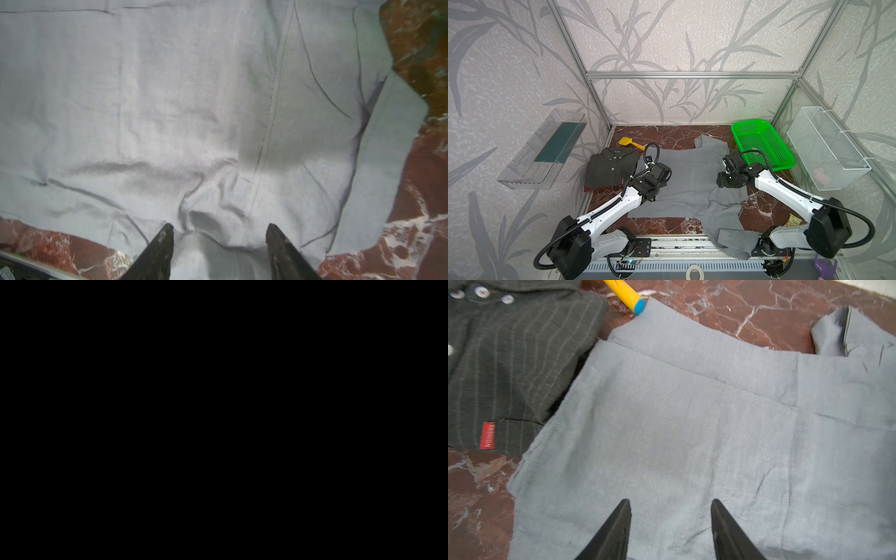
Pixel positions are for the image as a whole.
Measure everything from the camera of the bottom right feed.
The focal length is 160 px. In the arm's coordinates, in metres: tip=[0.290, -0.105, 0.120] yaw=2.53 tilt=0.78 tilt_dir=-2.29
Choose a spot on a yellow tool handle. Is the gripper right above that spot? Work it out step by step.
Yellow tool handle: pixel (624, 290)
Going straight down, the gripper lands at: (660, 490)
Error right in the picture ~ -0.063 m
Error up in the picture ~ 0.280 m
Picture right, in the arm's axes = (cos(yaw), sin(yaw)) = (cos(2.53), sin(2.53)) = (-0.819, 0.574)
Picture up, in the arm's axes = (-sin(yaw), cos(yaw)) = (-0.574, -0.819)
Move = error right * picture right + error up * picture up = -0.063 * (-0.819, 0.574) + 0.280 * (-0.574, -0.819) = (-0.109, -0.265) m
Goal = tip + move = (0.290, -0.105) + (-0.109, -0.265) = (0.181, -0.370) m
Distance to move = sqrt((-0.109)**2 + (-0.265)**2) = 0.287 m
Lined up (within 0.02 m)? 0.287 >= 0.02, so no
